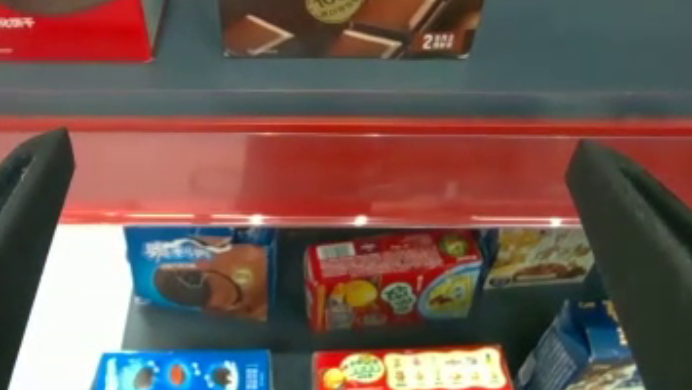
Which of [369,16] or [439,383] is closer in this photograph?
[369,16]

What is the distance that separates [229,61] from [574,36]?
0.438ft

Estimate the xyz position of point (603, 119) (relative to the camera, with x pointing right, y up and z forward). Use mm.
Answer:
(91, 27, 242)

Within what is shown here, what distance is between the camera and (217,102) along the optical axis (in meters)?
0.228

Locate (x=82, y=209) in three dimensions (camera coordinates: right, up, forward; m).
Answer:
(-0.101, -0.006, 0.235)

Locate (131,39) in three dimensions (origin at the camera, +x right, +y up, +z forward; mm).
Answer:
(-77, 56, 223)

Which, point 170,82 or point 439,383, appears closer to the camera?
point 170,82

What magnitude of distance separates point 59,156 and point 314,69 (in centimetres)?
13.7

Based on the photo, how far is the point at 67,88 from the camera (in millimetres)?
220

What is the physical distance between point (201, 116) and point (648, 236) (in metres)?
0.158

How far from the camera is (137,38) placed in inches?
8.76

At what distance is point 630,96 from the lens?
0.242 m

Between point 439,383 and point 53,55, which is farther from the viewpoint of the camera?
point 439,383

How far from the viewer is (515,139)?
23.1 centimetres

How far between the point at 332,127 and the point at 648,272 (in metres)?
0.133

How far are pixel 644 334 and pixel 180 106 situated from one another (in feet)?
0.557

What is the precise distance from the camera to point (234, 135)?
222mm

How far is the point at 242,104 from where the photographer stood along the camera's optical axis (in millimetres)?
230

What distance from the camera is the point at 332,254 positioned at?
54.3cm

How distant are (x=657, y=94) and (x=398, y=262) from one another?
0.322m

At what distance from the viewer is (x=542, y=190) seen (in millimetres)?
244
